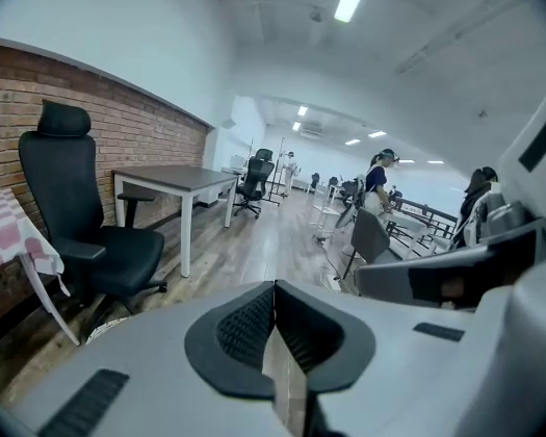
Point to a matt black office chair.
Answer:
(83,237)

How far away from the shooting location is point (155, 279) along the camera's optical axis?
39.21 inches

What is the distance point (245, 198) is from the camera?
2782mm

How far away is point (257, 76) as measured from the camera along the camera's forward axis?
195.8 cm

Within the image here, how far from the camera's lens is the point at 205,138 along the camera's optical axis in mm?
2234

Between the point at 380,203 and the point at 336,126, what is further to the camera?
the point at 336,126

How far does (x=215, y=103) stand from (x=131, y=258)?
233.6 centimetres

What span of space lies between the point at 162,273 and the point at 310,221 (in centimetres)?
274.5

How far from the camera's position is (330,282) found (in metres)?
1.455

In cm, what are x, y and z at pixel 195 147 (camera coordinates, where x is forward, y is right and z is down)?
(201.4, -114.5, -103.4)

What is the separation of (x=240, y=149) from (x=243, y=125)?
61.8cm

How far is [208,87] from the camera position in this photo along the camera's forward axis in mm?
1575

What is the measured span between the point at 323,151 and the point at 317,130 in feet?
2.424

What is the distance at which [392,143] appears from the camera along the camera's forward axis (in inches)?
159.98

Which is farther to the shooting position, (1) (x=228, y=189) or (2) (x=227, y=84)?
(1) (x=228, y=189)

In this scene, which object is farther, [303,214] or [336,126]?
[336,126]

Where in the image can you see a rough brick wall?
[5, 122]

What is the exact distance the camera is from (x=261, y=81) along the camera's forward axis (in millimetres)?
1991

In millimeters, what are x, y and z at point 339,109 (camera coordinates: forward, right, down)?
(2098, 1093, -1757)
